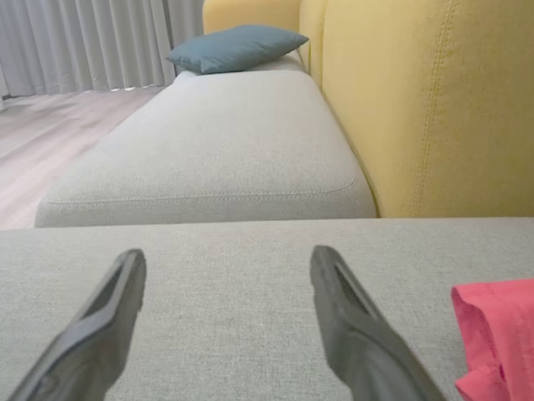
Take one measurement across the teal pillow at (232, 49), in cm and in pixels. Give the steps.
True span ≈ 53.4 cm
Opposite edges: (176, 64), (299, 33)
Span in pixels = √((299 − 176)² + (64 − 33)²) = 127 px
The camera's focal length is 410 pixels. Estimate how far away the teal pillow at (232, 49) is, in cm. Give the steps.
Depth = focal length × true span ÷ span in pixels = 410 × 53.4 ÷ 127 = 172.4 cm
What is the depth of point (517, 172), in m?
0.492
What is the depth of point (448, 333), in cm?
26.8
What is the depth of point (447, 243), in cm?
37.8
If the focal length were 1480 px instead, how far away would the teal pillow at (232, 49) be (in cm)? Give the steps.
Depth = focal length × true span ÷ span in pixels = 1480 × 53.4 ÷ 127 = 622.3 cm
